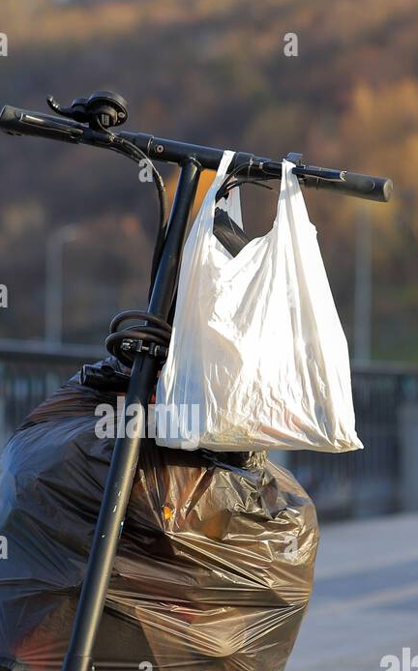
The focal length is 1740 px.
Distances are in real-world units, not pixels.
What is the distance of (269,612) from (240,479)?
1.04ft

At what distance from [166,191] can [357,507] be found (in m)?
15.6

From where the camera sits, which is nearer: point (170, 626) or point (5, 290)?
point (170, 626)

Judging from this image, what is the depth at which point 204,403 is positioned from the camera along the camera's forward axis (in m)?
3.71

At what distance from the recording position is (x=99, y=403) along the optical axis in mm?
3997

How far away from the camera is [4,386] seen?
1368 cm

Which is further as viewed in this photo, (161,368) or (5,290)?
(5,290)

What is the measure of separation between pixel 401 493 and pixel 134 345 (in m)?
17.0

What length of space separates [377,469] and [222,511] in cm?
1646

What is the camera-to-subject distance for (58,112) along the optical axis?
4029 millimetres

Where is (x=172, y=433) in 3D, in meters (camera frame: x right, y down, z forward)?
(-0.08, 0.21, 3.70)

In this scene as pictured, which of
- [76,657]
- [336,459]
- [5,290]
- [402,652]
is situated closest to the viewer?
[76,657]

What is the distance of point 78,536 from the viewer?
149 inches

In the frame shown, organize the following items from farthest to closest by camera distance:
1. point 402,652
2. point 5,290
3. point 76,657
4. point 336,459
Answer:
point 336,459 > point 5,290 > point 402,652 > point 76,657

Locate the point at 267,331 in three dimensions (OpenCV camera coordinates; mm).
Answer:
(126, -9, 3761)

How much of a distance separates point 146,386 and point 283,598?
1.93ft

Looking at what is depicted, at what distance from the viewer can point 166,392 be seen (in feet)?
12.2

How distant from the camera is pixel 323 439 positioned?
375cm

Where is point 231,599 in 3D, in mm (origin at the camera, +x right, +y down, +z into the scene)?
(51, 589, 3846)

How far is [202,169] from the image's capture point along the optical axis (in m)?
3.97

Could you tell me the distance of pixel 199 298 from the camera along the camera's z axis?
3.76 meters

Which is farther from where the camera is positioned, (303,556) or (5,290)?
(5,290)

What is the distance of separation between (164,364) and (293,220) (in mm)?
416
